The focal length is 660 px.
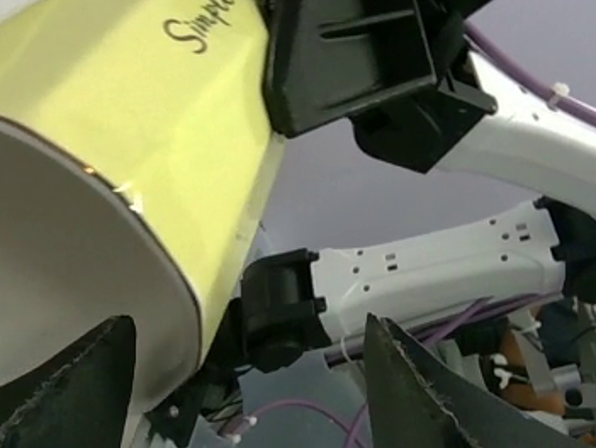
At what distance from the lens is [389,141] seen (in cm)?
34.2

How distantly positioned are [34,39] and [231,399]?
0.56 meters

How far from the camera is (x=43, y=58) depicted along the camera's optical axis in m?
0.12

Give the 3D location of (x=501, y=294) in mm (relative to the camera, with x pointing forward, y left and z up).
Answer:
(522, -160, -56)

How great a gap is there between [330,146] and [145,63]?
0.70 metres

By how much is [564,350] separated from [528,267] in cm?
54.4

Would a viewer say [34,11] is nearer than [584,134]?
Yes

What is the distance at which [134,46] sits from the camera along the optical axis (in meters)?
0.14

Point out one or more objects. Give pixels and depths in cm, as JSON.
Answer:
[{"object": "yellow cup", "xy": [116, 95], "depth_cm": 12.6}]

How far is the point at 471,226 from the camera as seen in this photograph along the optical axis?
545mm

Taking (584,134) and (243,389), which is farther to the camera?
(243,389)

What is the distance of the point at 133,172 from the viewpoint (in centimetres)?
11.6

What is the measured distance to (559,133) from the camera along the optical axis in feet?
1.30

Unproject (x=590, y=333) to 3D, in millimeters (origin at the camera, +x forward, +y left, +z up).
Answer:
(939, -414, -156)

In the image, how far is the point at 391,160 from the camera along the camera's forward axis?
35.1 cm

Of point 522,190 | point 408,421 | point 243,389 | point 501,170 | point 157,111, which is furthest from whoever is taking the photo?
point 522,190

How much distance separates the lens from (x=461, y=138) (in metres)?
0.36

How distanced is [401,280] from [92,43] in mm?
430
